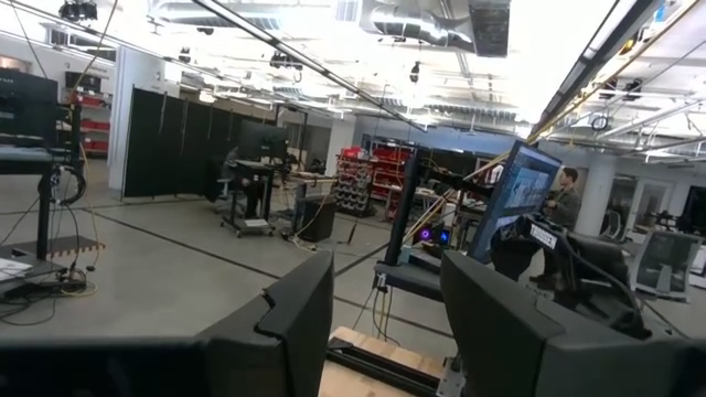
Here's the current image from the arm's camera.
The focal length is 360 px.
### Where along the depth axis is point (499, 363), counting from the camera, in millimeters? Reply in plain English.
The z-distance from the camera to point (499, 363) is 71 mm.

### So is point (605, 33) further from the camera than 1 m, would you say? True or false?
true

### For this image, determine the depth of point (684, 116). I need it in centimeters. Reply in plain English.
The z-distance from the camera to point (684, 116) is 464.9 cm.

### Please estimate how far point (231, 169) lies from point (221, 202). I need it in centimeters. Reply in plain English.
Taking depth into account, point (231, 169) and point (221, 202) are 89.2 cm apart.

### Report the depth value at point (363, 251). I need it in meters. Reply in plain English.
In camera coordinates, point (363, 251) has a depth of 4.948 m.

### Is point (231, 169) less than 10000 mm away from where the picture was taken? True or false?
true

